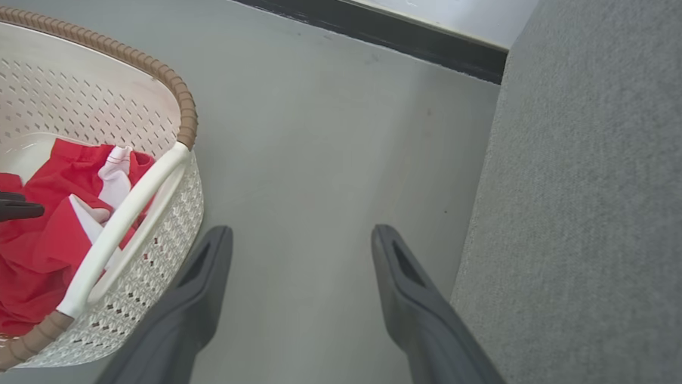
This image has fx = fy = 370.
Query: Depth reading at pixel 569,285?
(1) 4.0 centimetres
(2) 11.9 centimetres
(3) 20.5 centimetres
(4) 6.9 centimetres
Result: 2
Query: What depth does the camera see pixel 72,267 at?
(1) 24.6 centimetres
(2) 14.1 centimetres
(3) 8.0 centimetres
Result: 1
Query: From the camera, how far is pixel 526,380?
(1) 11.6 centimetres
(2) 7.1 centimetres
Result: 1
Query: Estimate the distance that separates pixel 338,259 and the seat at 647,191.
(1) 14.1 centimetres
(2) 27.4 centimetres
(3) 53.3 centimetres
(4) 7.3 centimetres
Result: 2
Query: How much farther from the camera is pixel 26,5 than pixel 338,259?
(1) 43.2 centimetres
(2) 8.9 centimetres
(3) 25.5 centimetres
(4) 15.1 centimetres
Result: 4
Query: What distance is the seat at 647,191 from the camera at?
(1) 6.5 centimetres
(2) 10.6 centimetres
(3) 2.5 centimetres
(4) 4.0 centimetres
Result: 2
